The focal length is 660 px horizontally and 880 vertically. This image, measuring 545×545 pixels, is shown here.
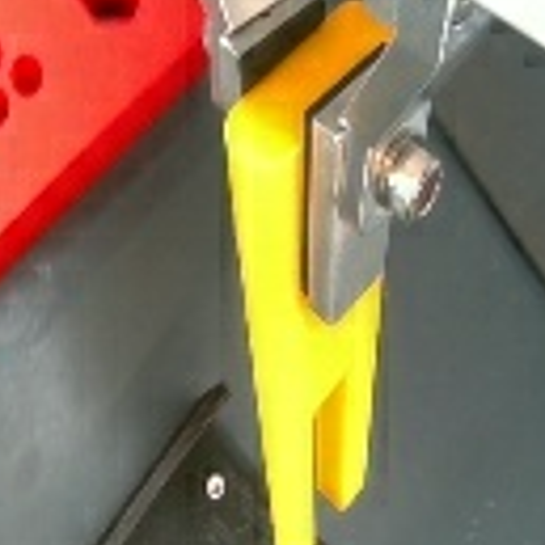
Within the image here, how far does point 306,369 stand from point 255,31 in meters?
0.067

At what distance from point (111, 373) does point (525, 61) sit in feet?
0.930

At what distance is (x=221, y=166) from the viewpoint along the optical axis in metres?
0.401

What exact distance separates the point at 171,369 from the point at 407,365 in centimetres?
14.8

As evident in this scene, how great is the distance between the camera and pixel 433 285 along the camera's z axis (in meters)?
0.425

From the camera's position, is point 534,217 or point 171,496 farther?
point 534,217

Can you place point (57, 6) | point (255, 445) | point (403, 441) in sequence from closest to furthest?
point (57, 6) < point (255, 445) < point (403, 441)

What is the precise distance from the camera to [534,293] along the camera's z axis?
1.460ft

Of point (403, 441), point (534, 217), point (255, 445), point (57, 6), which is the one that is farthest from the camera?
point (534, 217)

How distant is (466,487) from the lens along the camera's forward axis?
408mm

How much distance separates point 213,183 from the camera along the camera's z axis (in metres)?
0.398

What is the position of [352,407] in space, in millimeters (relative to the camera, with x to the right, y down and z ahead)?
(26, 33, 211)

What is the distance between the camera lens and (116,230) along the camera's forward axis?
378 mm

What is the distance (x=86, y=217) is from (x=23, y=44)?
0.076m

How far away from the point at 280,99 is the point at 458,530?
32.7 cm

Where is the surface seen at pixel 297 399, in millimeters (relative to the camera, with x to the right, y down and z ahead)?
(7, 26, 178)

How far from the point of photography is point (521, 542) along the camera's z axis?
1.350ft

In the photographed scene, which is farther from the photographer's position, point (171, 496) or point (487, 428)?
point (487, 428)

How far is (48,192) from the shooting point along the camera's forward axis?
13.03 inches

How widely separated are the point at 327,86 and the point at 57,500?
27.3 cm

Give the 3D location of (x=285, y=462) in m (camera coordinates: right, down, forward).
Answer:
(0.004, 0.043, 0.196)

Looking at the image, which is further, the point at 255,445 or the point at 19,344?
the point at 255,445

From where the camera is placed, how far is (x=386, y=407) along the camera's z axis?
1.323 ft
